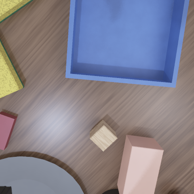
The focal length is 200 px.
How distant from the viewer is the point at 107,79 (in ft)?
1.110

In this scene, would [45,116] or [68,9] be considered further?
[45,116]

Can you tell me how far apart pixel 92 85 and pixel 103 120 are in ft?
0.232

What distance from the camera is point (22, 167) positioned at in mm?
399

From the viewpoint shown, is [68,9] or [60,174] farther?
[60,174]

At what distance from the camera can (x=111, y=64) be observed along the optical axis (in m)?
0.378

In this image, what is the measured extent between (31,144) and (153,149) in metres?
0.233

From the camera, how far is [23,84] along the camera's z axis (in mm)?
382

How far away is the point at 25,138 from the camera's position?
401 millimetres

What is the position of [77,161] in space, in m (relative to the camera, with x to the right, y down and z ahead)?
(-0.039, 0.131, 0.413)

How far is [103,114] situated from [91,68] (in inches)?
3.59

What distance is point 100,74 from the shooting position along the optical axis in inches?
14.99

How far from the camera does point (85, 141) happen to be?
1.334 ft

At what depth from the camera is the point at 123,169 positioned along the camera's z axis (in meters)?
0.392

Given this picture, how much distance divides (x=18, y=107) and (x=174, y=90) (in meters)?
0.302

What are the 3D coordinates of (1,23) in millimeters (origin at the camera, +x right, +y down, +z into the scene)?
(-170, -131, 362)

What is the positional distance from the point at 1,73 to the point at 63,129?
0.500 ft

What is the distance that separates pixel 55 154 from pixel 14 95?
0.461ft

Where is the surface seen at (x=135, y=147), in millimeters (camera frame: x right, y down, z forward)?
(67, 87, 352)

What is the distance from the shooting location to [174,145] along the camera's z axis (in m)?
0.415
